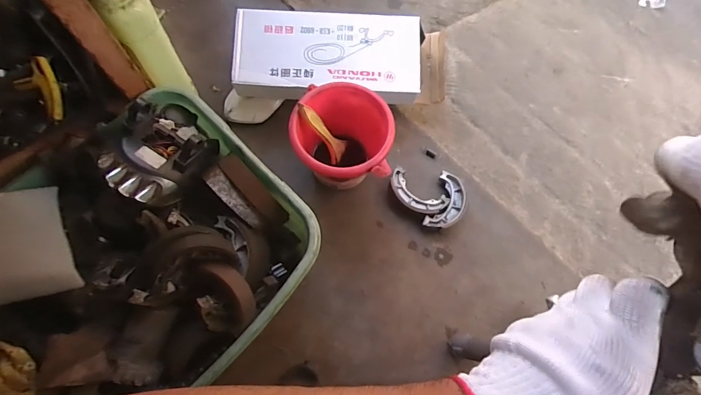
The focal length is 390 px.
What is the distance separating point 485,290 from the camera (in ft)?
2.034

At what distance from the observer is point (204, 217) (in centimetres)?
58.2

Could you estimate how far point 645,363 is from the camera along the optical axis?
0.663 ft

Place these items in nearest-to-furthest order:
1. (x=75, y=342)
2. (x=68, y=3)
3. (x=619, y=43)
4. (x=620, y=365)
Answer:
(x=620, y=365)
(x=68, y=3)
(x=75, y=342)
(x=619, y=43)

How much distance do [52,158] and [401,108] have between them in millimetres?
556

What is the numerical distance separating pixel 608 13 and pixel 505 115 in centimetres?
62.2

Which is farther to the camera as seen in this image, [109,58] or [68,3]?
[109,58]

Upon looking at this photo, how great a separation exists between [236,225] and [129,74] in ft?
0.777

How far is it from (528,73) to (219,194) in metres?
0.710

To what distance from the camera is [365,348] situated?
1.893 ft

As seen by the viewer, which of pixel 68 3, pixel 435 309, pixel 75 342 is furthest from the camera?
pixel 435 309

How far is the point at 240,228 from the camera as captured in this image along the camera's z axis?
509mm

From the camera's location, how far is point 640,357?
0.203 metres

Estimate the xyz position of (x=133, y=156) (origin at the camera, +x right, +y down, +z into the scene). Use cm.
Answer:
(-27.0, -5.1, 48.2)

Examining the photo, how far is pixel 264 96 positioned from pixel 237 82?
6.0 cm

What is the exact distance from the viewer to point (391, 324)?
0.597 metres

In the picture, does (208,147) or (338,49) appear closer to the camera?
(208,147)

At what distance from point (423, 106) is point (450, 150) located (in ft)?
0.341

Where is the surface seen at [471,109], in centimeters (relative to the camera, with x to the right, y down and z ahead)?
(23.5, -17.0, 75.4)

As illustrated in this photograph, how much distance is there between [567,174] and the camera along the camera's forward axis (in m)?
0.724

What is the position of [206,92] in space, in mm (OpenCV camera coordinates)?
(-269, -195, 722)

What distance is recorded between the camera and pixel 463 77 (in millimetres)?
785

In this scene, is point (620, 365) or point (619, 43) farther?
point (619, 43)
